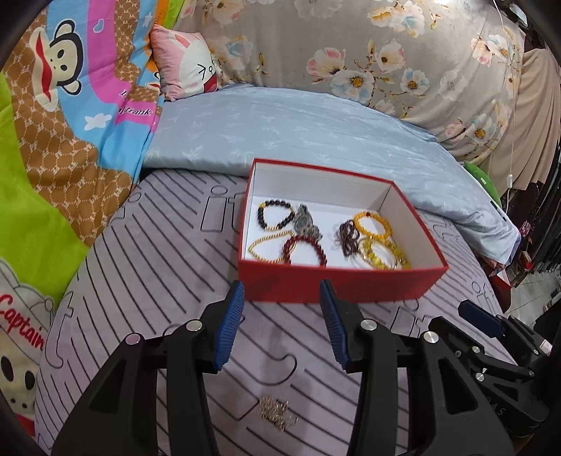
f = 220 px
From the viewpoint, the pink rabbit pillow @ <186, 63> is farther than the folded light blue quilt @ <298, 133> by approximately 10.2 centimetres.
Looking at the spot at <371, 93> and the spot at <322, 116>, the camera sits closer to the spot at <322, 116>.
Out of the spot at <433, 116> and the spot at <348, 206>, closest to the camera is the spot at <348, 206>.
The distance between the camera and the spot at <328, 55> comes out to 75.9 centimetres.
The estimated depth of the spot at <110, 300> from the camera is 16.3 centimetres.
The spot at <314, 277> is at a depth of 17.5 centimetres.
